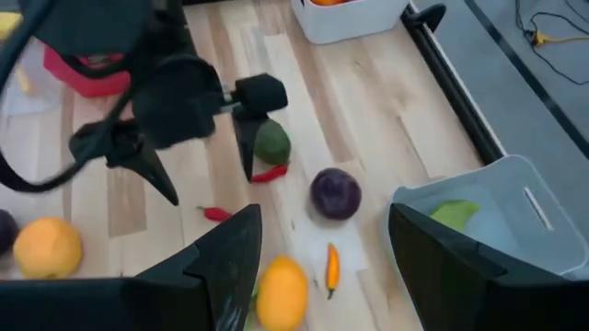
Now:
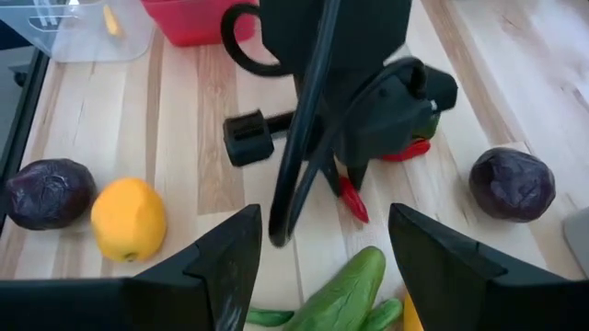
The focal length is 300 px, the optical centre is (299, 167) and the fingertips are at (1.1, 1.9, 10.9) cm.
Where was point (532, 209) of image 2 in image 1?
[347, 209]
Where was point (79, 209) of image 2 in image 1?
[2, 246]
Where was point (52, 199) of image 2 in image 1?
out of view
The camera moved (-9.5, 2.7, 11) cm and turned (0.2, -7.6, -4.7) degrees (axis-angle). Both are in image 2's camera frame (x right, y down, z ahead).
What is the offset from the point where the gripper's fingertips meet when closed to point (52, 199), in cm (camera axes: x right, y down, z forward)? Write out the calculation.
In image 1: out of view, so can't triangulate
Depth ≈ 24.7 cm
Right of the camera ≈ -20.6 cm
Down from the camera ≈ 2.7 cm
From the fingertips = (right, down, depth) − fingertips = (-20.6, 2.7, 24.7) − (1.1, 1.9, 10.9) = (-21.7, 0.8, 13.8) cm
Between the fingers? no
